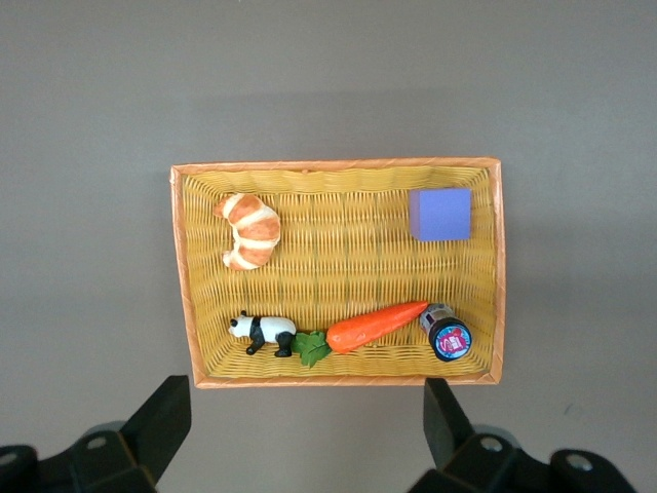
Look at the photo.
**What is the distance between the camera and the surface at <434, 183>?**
51.1 cm

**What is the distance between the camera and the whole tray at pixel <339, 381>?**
50.9 cm

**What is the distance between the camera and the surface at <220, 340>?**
54.5 cm

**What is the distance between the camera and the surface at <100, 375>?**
57.8 cm

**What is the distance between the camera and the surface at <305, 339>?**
53.7 cm

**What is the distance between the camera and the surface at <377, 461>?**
59.3 cm

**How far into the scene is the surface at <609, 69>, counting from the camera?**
51.2 cm

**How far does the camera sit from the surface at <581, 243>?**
54.4 cm

